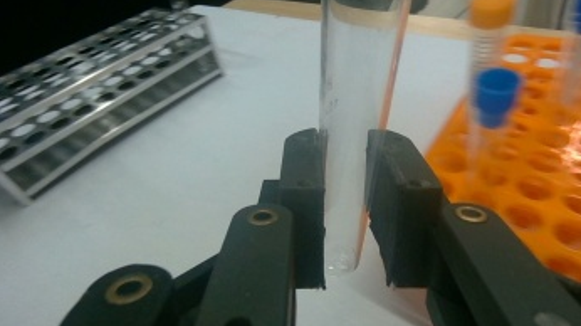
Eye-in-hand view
With the camera turning rightward, would whatever is at the centre of the current view leave the shot later or earlier than the blue cap located at (497, 83)?
earlier

Would a gripper entering from the left border of the photo reach the metal rack located at (46, 113) sooner than one entering from the right border?
yes

Which vertical edge of the frame is the closest one to the metal rack located at (46, 113), left or right?
left

Would cropping away the left half of the photo leave the orange cap located at (492, 2) in it?
yes

